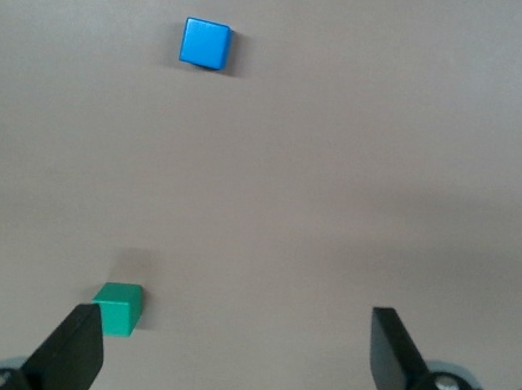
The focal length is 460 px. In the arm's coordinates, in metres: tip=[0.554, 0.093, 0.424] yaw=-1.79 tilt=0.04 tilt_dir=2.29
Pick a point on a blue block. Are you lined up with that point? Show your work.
Blue block: at (206, 38)
Where the gripper would land: (267, 149)
Gap right in the image: about -0.066 m
Gap up in the image: about 0.135 m
Image right, in the arm's axes = (cos(yaw), sin(yaw)) = (cos(-1.79), sin(-1.79)) = (-0.217, -0.976)
Image up, in the arm's axes = (-sin(yaw), cos(yaw)) = (0.976, -0.217)
Move = gap right * image right + gap up * image up = -0.066 * (-0.217, -0.976) + 0.135 * (0.976, -0.217) = (0.146, 0.035) m
Goal = tip + move = (0.554, 0.093) + (0.146, 0.035) = (0.700, 0.128) m
Length of the move = sqrt(0.146^2 + 0.035^2) = 0.150 m
Lined up (within 0.02 m)? 0.150 >= 0.02, so no
